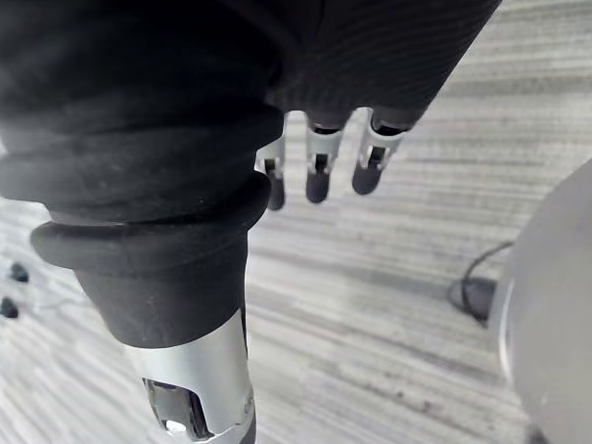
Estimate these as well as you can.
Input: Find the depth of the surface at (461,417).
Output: 21 inches.
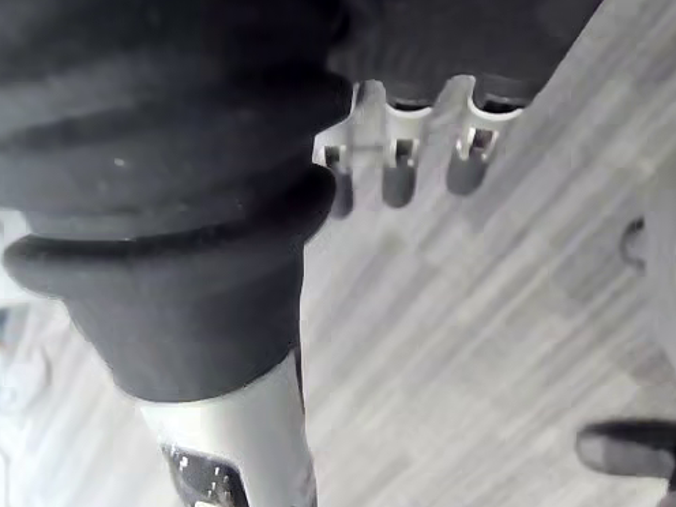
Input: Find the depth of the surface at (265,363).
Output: 3 inches.
